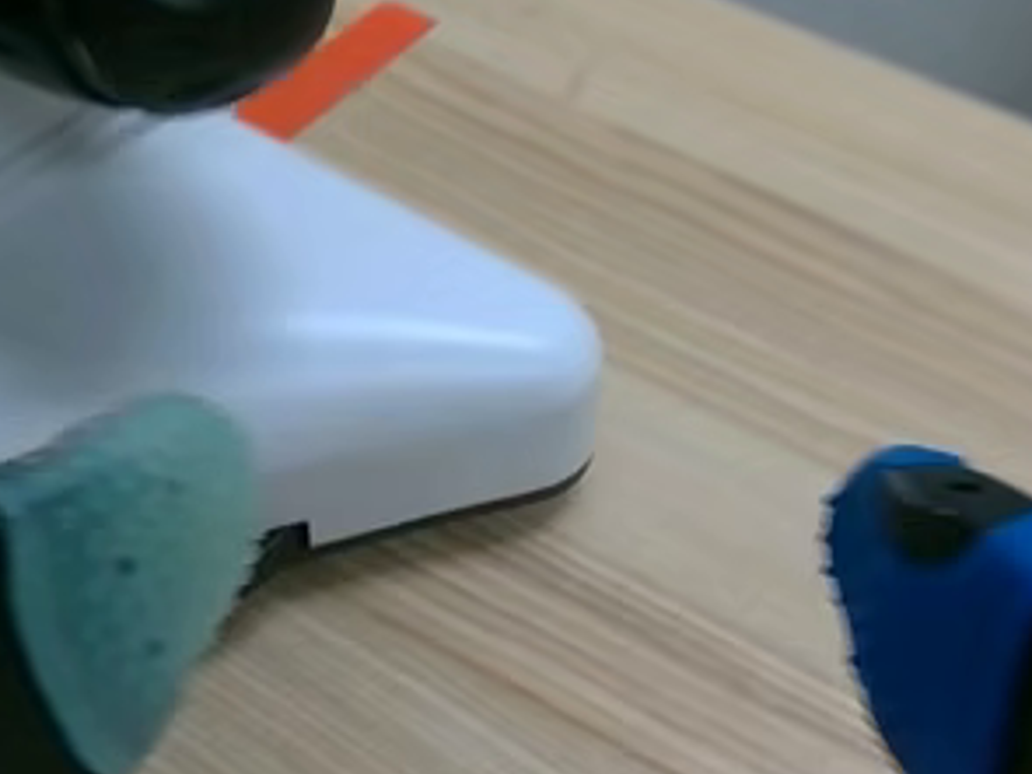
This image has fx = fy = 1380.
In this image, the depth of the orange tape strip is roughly 40 cm.
